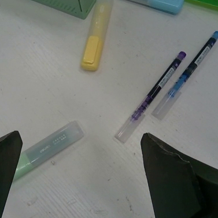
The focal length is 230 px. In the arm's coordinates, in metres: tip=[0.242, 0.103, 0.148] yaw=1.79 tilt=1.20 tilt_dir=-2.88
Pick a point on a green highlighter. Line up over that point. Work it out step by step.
Green highlighter: pixel (47, 147)
Where the gripper would land: (96, 160)
Gap right in the picture ≈ -0.062 m
Gap up in the picture ≈ 0.016 m
Picture right, in the arm's axes = (cos(yaw), sin(yaw)) = (cos(1.79), sin(1.79)) = (-0.217, 0.976)
Picture up, in the arm's axes = (-sin(yaw), cos(yaw)) = (-0.976, -0.217)
Move = gap right · picture right + gap up · picture up = -0.062 · (-0.217, 0.976) + 0.016 · (-0.976, -0.217) = (-0.002, -0.064) m
Target = tip + move = (0.242, 0.103) + (-0.002, -0.064) = (0.240, 0.039) m
Distance to move = √((-0.002)² + (-0.064)²) = 0.064 m
Already lined up (within 0.02 m)? 0.064 ≥ 0.02, so no
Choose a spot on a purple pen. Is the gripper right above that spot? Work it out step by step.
Purple pen: pixel (151, 95)
Where the gripper would land: (96, 160)
Gap right in the picture ≈ 0.069 m
Gap up in the picture ≈ 0.078 m
Picture right, in the arm's axes = (cos(yaw), sin(yaw)) = (cos(1.79), sin(1.79)) = (-0.217, 0.976)
Picture up, in the arm's axes = (-sin(yaw), cos(yaw)) = (-0.976, -0.217)
Move = gap right · picture right + gap up · picture up = 0.069 · (-0.217, 0.976) + 0.078 · (-0.976, -0.217) = (-0.091, 0.050) m
Target = tip + move = (0.242, 0.103) + (-0.091, 0.050) = (0.151, 0.153) m
Distance to move = √((-0.091)² + 0.050²) = 0.104 m
Lined up (within 0.02 m)? 0.104 ≥ 0.02, so no
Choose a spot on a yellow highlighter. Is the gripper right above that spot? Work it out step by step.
Yellow highlighter: pixel (95, 43)
Where the gripper would land: (96, 160)
Gap right in the picture ≈ -0.001 m
Gap up in the picture ≈ 0.152 m
Picture right, in the arm's axes = (cos(yaw), sin(yaw)) = (cos(1.79), sin(1.79)) = (-0.217, 0.976)
Picture up, in the arm's axes = (-sin(yaw), cos(yaw)) = (-0.976, -0.217)
Move = gap right · picture right + gap up · picture up = -0.001 · (-0.217, 0.976) + 0.152 · (-0.976, -0.217) = (-0.148, -0.034) m
Target = tip + move = (0.242, 0.103) + (-0.148, -0.034) = (0.094, 0.069) m
Distance to move = √((-0.148)² + (-0.034)²) = 0.152 m
Lined up (within 0.02 m)? 0.152 ≥ 0.02, so no
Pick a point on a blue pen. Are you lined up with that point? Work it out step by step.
Blue pen: pixel (186, 72)
Where the gripper would land: (96, 160)
Gap right in the picture ≈ 0.115 m
Gap up in the picture ≈ 0.108 m
Picture right, in the arm's axes = (cos(yaw), sin(yaw)) = (cos(1.79), sin(1.79)) = (-0.217, 0.976)
Picture up, in the arm's axes = (-sin(yaw), cos(yaw)) = (-0.976, -0.217)
Move = gap right · picture right + gap up · picture up = 0.115 · (-0.217, 0.976) + 0.108 · (-0.976, -0.217) = (-0.130, 0.089) m
Target = tip + move = (0.242, 0.103) + (-0.130, 0.089) = (0.112, 0.192) m
Distance to move = √((-0.130)² + 0.089²) = 0.158 m
Lined up (within 0.02 m)? 0.158 ≥ 0.02, so no
